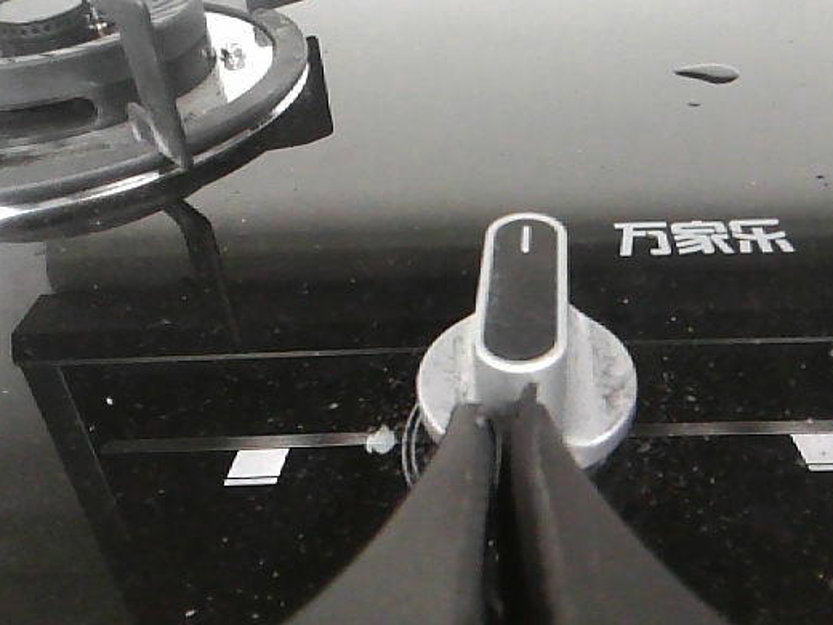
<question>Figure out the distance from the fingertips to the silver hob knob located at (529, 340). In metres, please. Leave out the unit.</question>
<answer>0.022</answer>
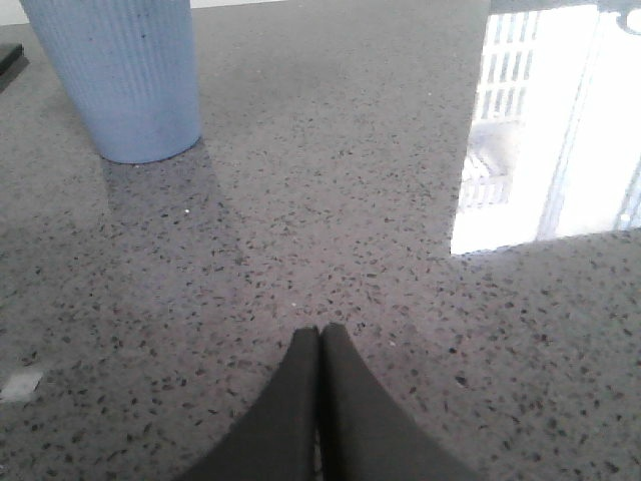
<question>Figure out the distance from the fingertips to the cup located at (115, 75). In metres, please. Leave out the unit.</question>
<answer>0.177</answer>
